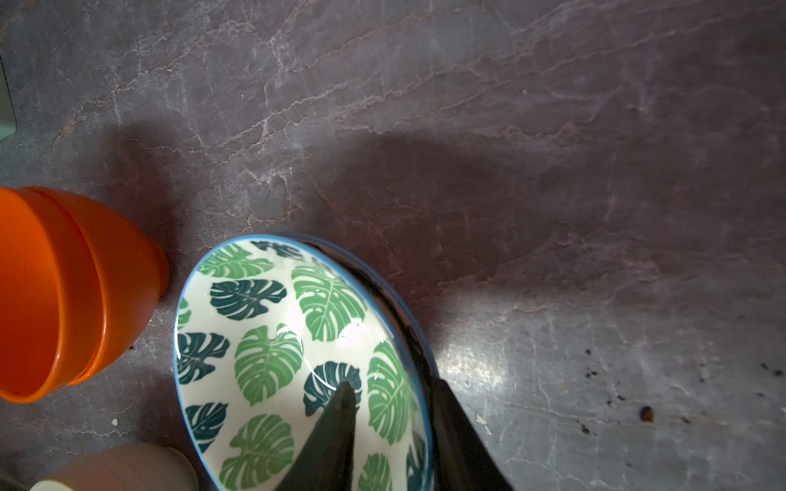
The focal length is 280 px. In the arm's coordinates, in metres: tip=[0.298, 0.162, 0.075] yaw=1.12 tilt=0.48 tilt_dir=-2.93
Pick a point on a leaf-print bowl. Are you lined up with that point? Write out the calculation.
Leaf-print bowl: at (282, 328)
Spot straight below the gripper: (424, 327)
Error right in the image ≈ -0.076 m
Error up in the image ≈ 0.000 m
Image right, in the arm's axes = (cos(yaw), sin(yaw)) = (cos(1.12), sin(1.12)) = (0.436, 0.900)
Image up, in the arm's axes = (-sin(yaw), cos(yaw)) = (-0.900, 0.436)
Move = error right * image right + error up * image up = -0.076 * (0.436, 0.900) + 0.000 * (-0.900, 0.436) = (-0.033, -0.068) m
Target = tip + move = (0.298, 0.162) + (-0.033, -0.068) = (0.265, 0.094) m
Length of the move = sqrt((-0.033)^2 + (-0.068)^2) = 0.076 m
Lined up (within 0.02 m)? 0.076 >= 0.02, so no
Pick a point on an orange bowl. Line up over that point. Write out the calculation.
Orange bowl: at (64, 326)
Spot straight below the gripper: (424, 327)
Error right in the image ≈ -0.163 m
Error up in the image ≈ 0.008 m
Image right, in the arm's axes = (cos(yaw), sin(yaw)) = (cos(1.12), sin(1.12)) = (0.436, 0.900)
Image up, in the arm's axes = (-sin(yaw), cos(yaw)) = (-0.900, 0.436)
Move = error right * image right + error up * image up = -0.163 * (0.436, 0.900) + 0.008 * (-0.900, 0.436) = (-0.078, -0.143) m
Target = tip + move = (0.298, 0.162) + (-0.078, -0.143) = (0.220, 0.019) m
Length of the move = sqrt((-0.078)^2 + (-0.143)^2) = 0.163 m
Lined up before moving (within 0.02 m)? 0.163 >= 0.02, so no
